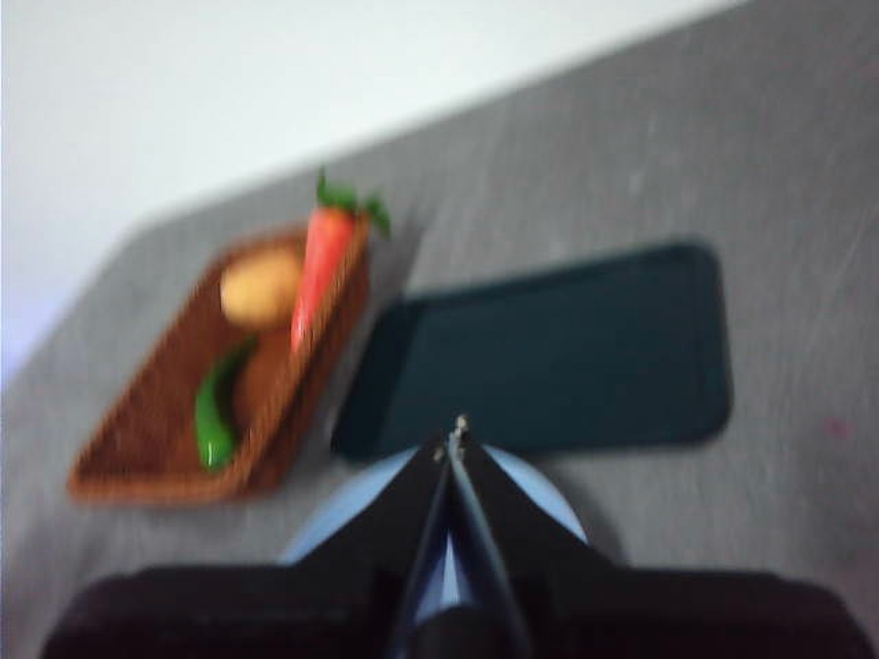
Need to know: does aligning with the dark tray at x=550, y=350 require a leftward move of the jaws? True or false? False
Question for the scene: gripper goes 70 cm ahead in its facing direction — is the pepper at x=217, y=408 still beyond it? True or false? False
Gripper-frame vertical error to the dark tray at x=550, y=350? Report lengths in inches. down 3.6
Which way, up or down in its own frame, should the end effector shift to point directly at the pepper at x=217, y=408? down
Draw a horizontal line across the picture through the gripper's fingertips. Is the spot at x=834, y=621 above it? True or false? False
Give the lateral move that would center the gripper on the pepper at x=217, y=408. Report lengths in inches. left 7.2
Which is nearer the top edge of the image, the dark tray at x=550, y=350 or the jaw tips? The dark tray at x=550, y=350
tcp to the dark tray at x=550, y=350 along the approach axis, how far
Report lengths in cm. 26.1
